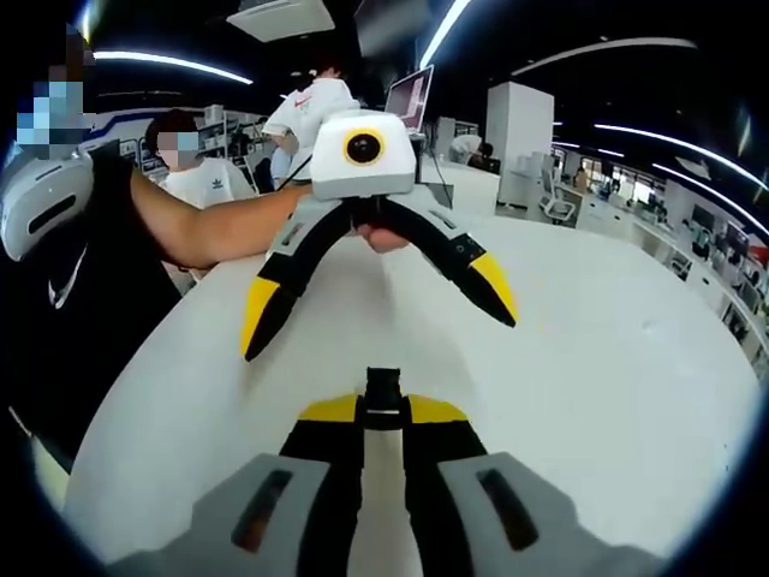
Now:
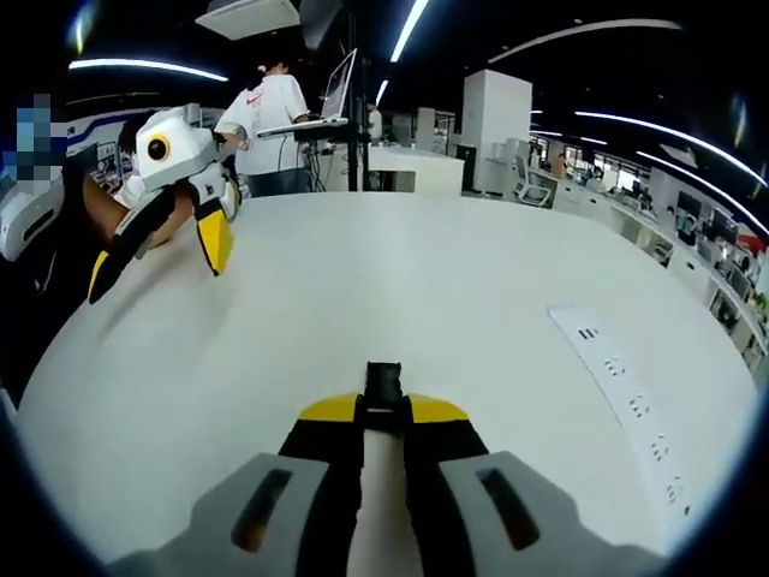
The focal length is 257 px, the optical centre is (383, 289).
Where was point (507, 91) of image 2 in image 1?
[530, 104]
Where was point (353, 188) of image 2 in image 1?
hidden
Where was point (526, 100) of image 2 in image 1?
[549, 112]
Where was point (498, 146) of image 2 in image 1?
[522, 159]
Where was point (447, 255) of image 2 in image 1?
[573, 286]
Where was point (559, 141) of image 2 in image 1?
[576, 152]
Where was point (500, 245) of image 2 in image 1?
[595, 276]
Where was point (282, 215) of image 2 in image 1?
hidden
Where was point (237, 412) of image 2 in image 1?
[539, 427]
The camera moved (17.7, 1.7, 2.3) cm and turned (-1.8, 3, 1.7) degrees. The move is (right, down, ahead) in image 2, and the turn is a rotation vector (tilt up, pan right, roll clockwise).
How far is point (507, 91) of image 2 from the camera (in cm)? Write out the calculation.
Same point in image 1: (530, 104)
Lens distortion: too large to triangulate
Depth by eye: about 312.7 cm
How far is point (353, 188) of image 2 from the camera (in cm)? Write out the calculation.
Same point in image 1: hidden, so can't triangulate
Depth by eye: about 92.9 cm
